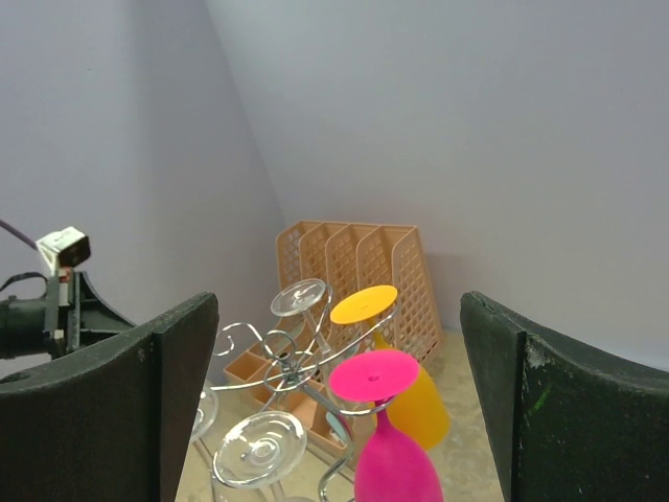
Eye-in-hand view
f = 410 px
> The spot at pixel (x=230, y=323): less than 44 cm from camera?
no
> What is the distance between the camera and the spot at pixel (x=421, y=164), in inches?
Close to 30.0 in.
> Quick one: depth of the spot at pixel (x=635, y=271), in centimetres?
62.5 cm, roughly.
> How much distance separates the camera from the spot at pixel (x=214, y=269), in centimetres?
That's 95.5 cm.
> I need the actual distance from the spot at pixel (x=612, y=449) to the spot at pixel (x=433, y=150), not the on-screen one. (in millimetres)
I get 714 mm.
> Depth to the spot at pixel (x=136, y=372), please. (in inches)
About 3.6 in from the camera.
